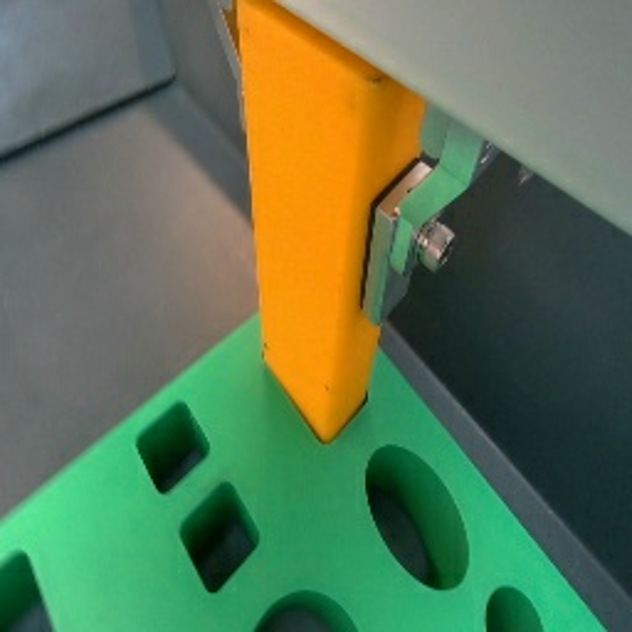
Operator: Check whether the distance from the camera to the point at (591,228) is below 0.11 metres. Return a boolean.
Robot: false
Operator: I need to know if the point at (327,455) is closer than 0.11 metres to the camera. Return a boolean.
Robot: false
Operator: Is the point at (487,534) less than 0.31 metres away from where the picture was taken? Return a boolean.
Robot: true
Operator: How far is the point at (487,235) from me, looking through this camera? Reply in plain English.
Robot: The depth is 0.224 metres.
